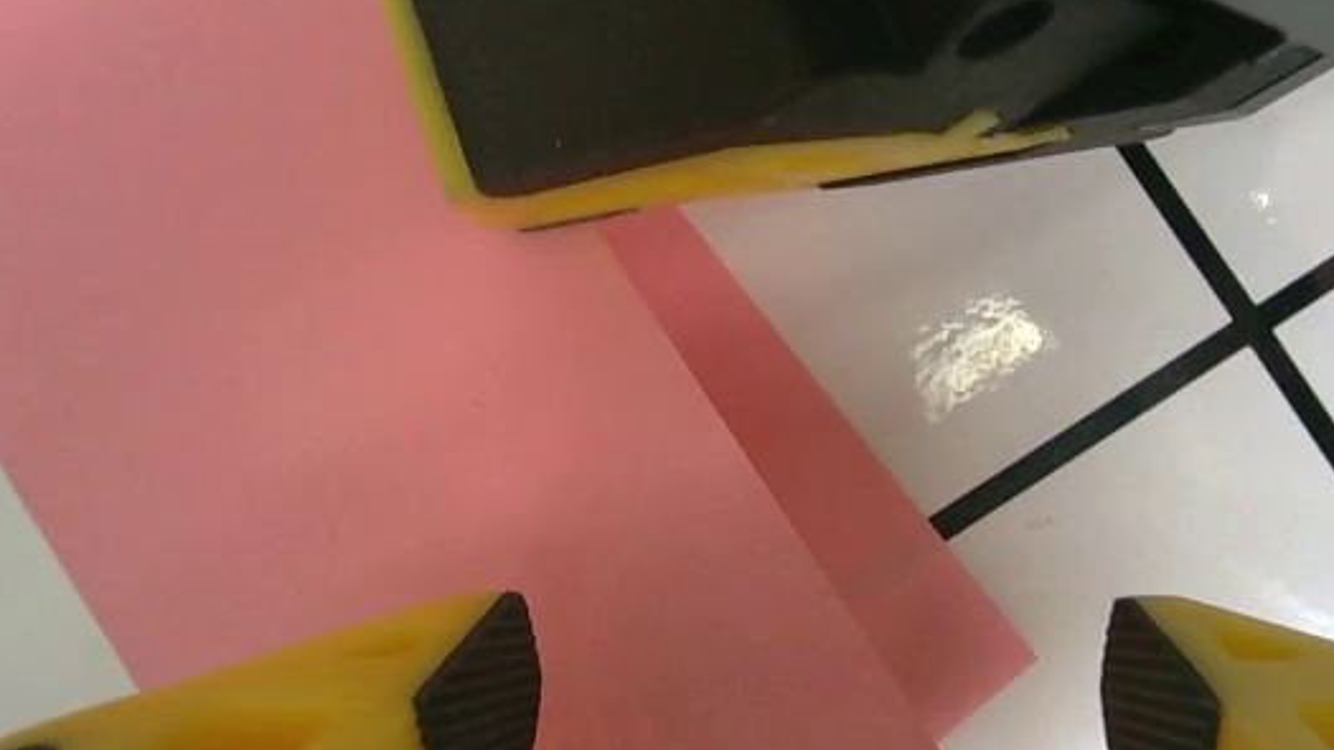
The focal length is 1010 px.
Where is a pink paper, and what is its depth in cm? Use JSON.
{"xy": [306, 402], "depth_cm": 13.9}
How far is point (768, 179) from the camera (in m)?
0.090
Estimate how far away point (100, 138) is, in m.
0.144
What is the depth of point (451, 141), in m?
0.078
